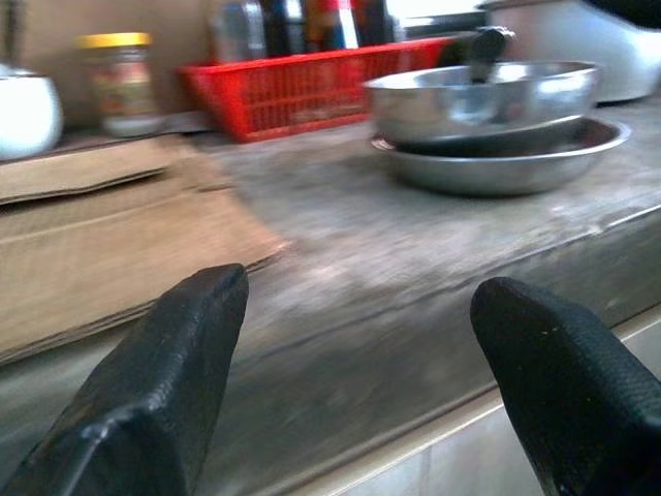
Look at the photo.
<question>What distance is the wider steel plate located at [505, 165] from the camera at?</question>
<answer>About 22.7 cm.</answer>
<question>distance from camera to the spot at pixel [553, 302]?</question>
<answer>It's roughly 7.8 cm from the lens.</answer>
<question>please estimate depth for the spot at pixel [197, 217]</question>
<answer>Depth: 25.2 cm.</answer>
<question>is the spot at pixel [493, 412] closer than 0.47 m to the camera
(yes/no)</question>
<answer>Yes</answer>
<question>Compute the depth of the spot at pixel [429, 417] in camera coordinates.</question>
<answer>About 21.7 cm from the camera.</answer>
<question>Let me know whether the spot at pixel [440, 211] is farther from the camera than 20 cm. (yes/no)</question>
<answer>Yes</answer>
